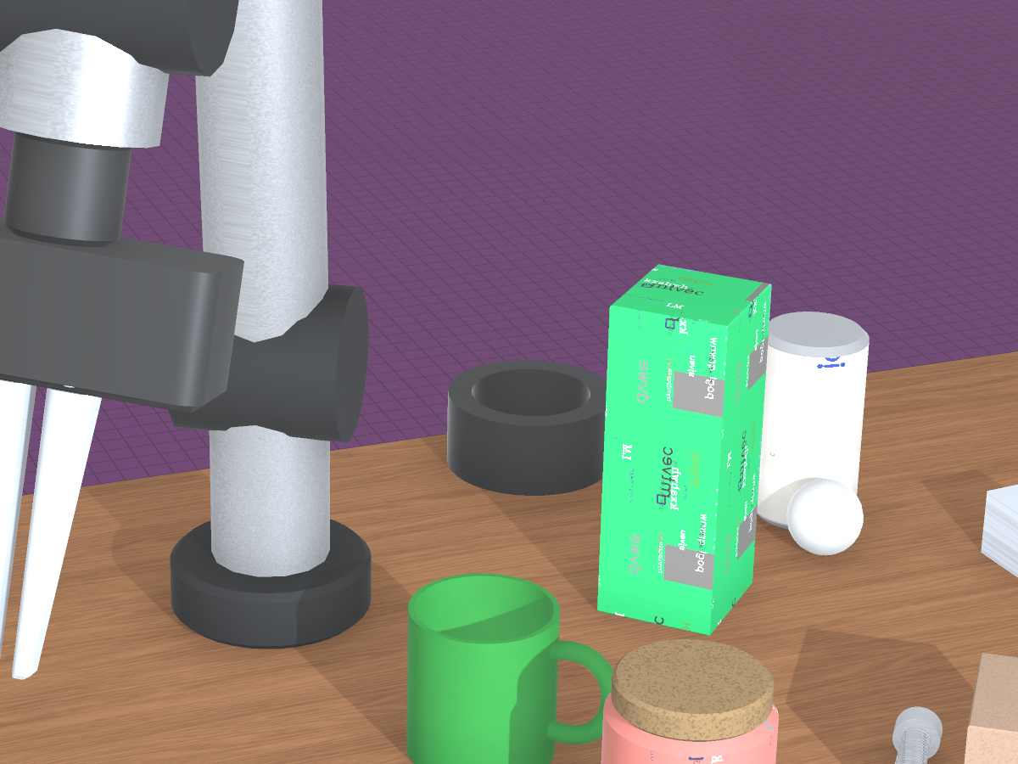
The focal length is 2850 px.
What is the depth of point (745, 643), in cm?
161.2
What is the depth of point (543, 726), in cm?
146.7
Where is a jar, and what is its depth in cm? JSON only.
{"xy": [690, 706], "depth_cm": 133.2}
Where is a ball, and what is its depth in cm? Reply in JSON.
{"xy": [825, 517], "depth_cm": 169.1}
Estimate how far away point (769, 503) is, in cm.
174.8
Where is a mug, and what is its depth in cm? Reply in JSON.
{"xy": [490, 678], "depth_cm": 143.8}
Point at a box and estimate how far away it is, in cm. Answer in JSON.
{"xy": [682, 446], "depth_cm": 158.2}
